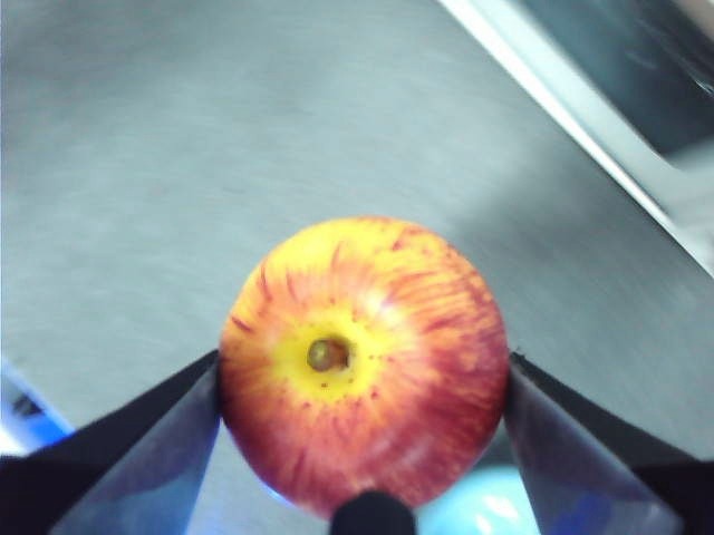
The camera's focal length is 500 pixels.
From where this photo was taken, how far away is the apple near <363, 361>?

114 mm

From where this photo was taken, how far away is pixel <239, 463>?

337 mm

From where this photo was taken, how far away is pixel <416, 264>?

119 mm

From where this photo was taken, how far away is pixel <143, 182>?

342 mm

From where this photo was taken, how far away is pixel <18, 58>?

340 mm

From where this photo was taken, how far away is pixel <93, 414>?

330 mm

distance camera pixel <167, 194>

343 mm

What distance is pixel <222, 464> from the camera at?

335 mm

